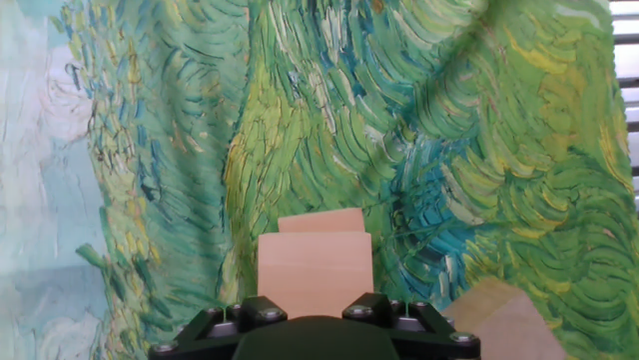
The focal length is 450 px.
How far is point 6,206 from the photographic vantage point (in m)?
0.354

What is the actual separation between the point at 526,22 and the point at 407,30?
10.8 cm

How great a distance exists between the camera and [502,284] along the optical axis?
1.162ft

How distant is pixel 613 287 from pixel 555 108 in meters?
0.164

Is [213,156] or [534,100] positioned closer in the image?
[213,156]

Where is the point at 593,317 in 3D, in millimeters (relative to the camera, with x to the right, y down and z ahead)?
(234, 122, 391)

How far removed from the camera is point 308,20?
38.4cm

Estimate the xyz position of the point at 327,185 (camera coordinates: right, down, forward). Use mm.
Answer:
(5, 8, 377)

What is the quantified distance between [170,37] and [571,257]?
388mm

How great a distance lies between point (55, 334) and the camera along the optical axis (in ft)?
1.152

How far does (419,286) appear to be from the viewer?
0.377m

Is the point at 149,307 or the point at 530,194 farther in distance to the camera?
the point at 530,194

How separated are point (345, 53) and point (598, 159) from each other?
0.242 m

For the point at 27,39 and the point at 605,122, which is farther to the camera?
the point at 605,122

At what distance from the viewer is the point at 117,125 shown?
0.365 metres

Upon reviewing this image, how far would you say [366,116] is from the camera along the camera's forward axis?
38.3 centimetres

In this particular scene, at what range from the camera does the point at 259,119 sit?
37.5cm

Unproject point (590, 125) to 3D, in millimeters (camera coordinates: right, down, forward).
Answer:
(238, -45, 403)

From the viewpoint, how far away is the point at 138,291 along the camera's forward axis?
358 mm

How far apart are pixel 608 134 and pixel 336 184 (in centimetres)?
24.8

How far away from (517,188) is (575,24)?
158mm
